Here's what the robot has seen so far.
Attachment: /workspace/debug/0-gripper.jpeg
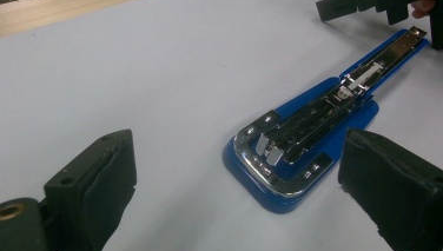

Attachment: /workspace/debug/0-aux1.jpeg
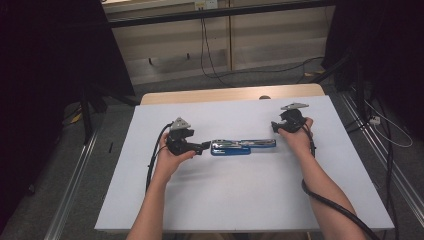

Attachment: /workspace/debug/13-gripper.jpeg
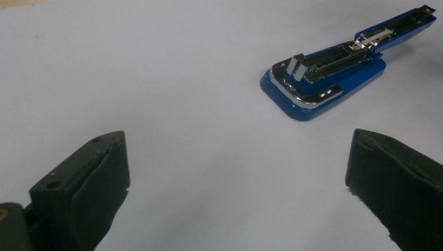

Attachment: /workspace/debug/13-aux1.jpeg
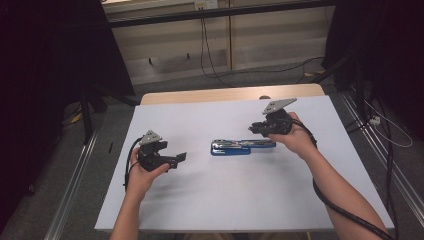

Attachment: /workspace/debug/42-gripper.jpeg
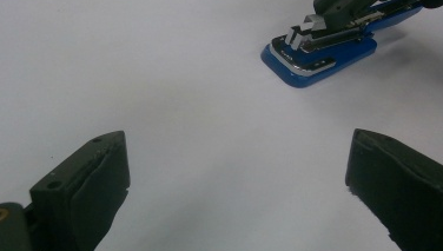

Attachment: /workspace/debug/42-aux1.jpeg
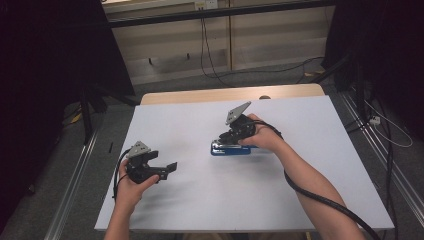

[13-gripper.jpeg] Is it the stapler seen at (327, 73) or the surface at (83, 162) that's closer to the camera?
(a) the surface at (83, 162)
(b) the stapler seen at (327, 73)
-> a
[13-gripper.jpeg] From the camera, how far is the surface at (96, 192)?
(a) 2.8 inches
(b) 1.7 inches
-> a
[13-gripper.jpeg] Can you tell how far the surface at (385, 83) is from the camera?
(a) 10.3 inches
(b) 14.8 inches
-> a
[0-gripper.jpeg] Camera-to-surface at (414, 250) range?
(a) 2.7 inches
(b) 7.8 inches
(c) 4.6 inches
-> a
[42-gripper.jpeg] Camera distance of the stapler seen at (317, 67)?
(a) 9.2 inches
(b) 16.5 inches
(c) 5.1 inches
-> a
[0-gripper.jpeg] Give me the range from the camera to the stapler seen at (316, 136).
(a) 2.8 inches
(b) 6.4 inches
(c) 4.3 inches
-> b
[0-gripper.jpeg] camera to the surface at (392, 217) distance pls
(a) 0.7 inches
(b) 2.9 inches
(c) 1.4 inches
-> b
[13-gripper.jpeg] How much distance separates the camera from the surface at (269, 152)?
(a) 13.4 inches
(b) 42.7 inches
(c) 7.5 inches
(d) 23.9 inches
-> c
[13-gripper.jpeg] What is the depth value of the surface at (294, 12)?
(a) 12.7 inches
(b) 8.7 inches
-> a
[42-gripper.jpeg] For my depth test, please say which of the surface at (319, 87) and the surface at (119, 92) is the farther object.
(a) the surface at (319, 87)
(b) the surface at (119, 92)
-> a
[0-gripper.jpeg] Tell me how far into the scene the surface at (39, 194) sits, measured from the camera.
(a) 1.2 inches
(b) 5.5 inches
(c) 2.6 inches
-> b
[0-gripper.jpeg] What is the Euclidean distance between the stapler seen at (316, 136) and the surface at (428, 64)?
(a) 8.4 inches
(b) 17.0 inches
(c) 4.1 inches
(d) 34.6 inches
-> a
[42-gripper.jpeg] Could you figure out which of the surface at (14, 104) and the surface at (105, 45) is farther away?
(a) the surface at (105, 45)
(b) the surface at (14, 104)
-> a
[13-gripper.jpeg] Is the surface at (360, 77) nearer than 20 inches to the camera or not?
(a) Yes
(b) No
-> a
